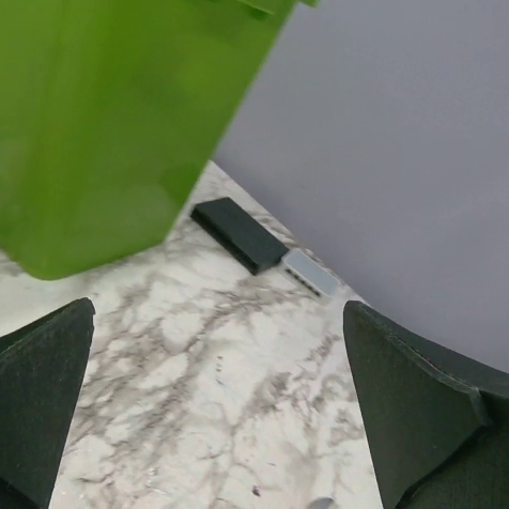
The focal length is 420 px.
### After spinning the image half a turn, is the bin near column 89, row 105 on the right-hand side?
yes

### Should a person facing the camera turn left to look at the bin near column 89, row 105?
no

